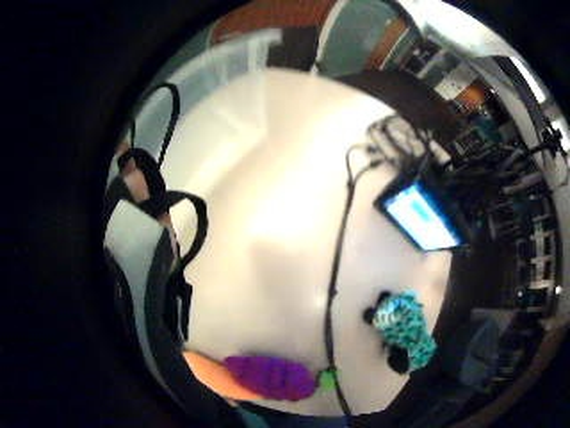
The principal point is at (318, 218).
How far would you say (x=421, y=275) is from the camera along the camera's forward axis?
184 mm

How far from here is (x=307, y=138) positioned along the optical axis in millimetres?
227

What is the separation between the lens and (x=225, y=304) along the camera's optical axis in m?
0.153

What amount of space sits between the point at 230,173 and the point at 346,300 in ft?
0.904

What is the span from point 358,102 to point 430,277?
435 mm

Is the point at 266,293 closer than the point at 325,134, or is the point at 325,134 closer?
the point at 266,293

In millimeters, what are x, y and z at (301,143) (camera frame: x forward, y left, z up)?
(223, 30, 136)

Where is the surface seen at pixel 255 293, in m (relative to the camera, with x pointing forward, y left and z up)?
(0.163, 0.089, -0.105)

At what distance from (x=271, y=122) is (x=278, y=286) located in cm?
30.3

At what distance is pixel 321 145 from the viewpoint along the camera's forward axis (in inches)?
8.87

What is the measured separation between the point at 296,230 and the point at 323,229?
3.8 centimetres

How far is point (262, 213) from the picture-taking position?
0.623 feet

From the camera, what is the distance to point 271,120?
9.15 inches

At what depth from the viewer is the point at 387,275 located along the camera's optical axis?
184mm

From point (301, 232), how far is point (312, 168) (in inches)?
4.15

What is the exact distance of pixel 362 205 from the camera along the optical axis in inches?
8.11

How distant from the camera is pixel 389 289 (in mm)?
178

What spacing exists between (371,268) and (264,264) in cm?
15.4

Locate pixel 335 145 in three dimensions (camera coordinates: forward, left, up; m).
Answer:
(0.228, -0.031, 0.135)
